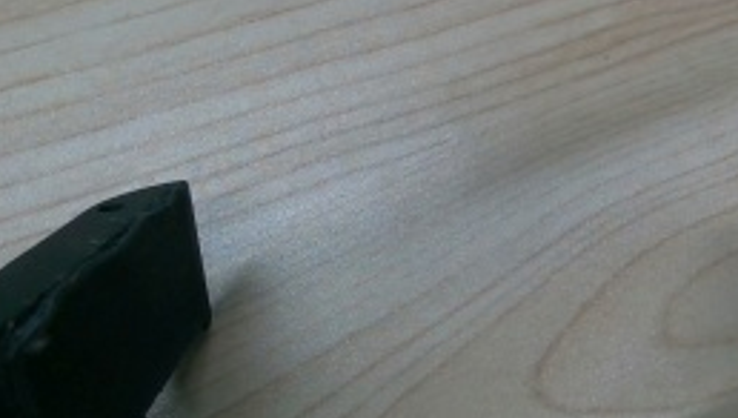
The point at [725, 118] sits 13.3 centimetres from the camera.
Ranking the point at [273, 385] and the point at [195, 93] by depth, the farther comes out as the point at [195, 93].
Along the camera's viewing axis, the point at [499, 353] is 12.2 centimetres out.
The camera sees the point at [682, 161] at a depth of 13.1 centimetres.
